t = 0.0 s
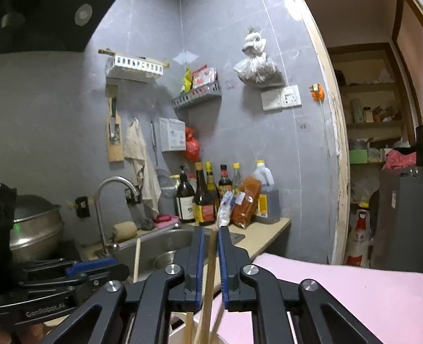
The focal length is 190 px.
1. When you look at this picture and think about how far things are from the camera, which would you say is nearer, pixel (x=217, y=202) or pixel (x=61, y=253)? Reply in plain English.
Looks like pixel (x=61, y=253).
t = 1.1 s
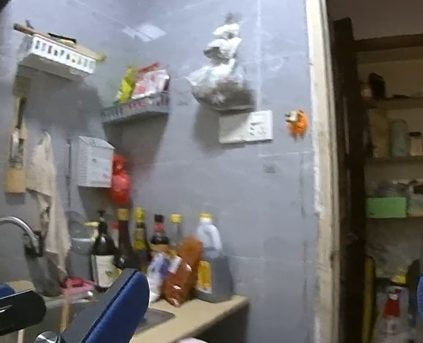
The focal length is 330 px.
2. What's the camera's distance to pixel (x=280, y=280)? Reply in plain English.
About 85.9 cm from the camera.
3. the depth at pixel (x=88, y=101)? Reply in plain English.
The camera is 109.8 cm from pixel (x=88, y=101).
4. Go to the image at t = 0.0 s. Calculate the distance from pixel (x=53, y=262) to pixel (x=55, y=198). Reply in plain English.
~55.6 cm
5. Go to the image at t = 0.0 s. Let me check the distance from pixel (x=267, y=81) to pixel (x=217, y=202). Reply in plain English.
Best guess: 56.7 cm.
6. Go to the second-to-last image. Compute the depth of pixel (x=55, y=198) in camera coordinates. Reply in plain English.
About 53.3 cm from the camera.
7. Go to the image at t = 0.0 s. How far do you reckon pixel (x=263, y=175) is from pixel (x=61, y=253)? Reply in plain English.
About 76.1 cm, straight-line.
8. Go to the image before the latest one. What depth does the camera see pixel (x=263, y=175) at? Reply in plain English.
Around 74.6 cm.
